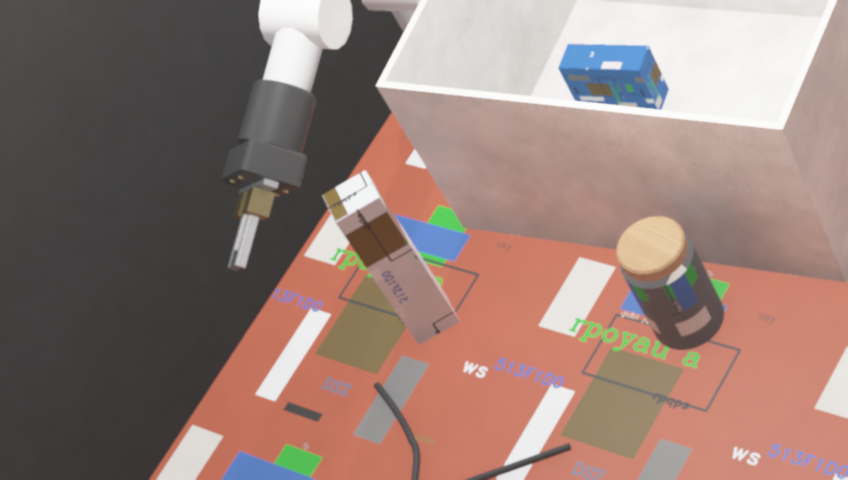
What is the distance between the camera and the jar at pixel column 670, row 283? -> 192 centimeters from the camera.
Does the gap between the lens and the box at pixel column 390, row 257 exceed 300 centimeters? True or false? -> false
Kindly provide the distance between the box at pixel column 390, row 257 and the jar at pixel column 670, row 283. -> Around 27 centimeters.
distance from camera to the surface at column 588, row 201? -> It's roughly 205 centimeters from the lens.
How far is the surface at column 667, row 81 from where the picture was taken? -> It's about 220 centimeters away.
In this image, is the surface at column 687, row 387 over 300 centimeters away from the camera? True or false? -> false
In three-dimensional space, how far apart are the surface at column 687, row 387 and the surface at column 588, row 201? -> Best guess: 20 centimeters.
